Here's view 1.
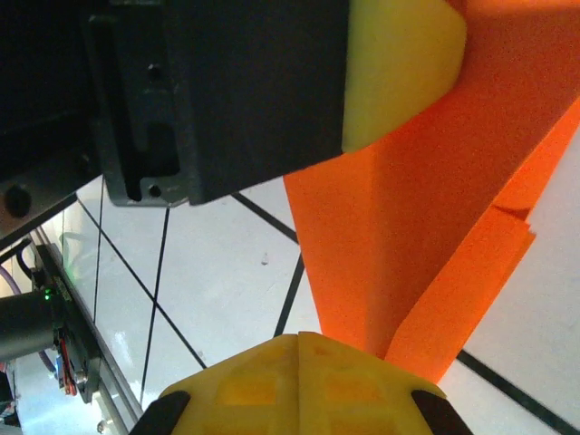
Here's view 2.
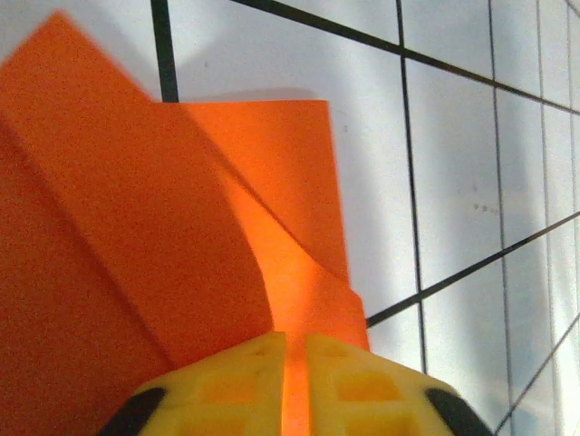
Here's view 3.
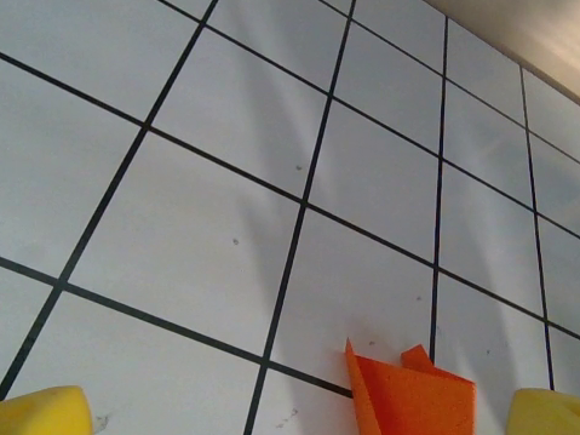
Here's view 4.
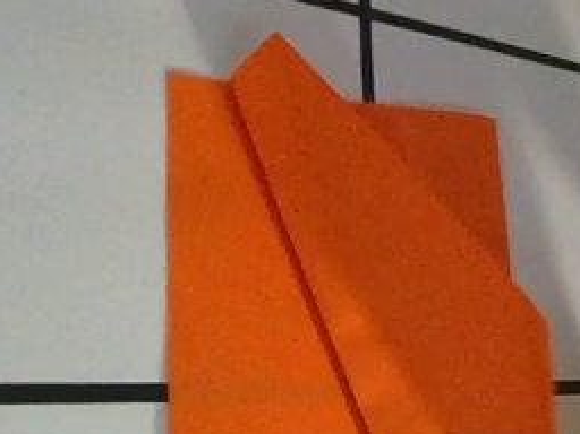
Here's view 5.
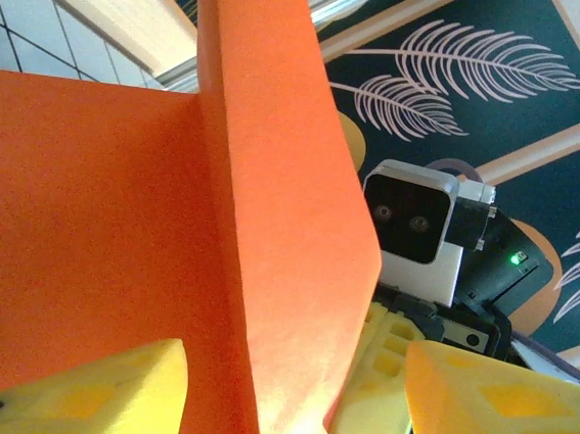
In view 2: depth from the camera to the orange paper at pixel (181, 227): 81 mm
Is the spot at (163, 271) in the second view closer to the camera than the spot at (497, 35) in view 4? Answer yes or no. Yes
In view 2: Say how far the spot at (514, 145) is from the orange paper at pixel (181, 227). 233 mm
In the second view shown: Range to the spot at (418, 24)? 151 mm
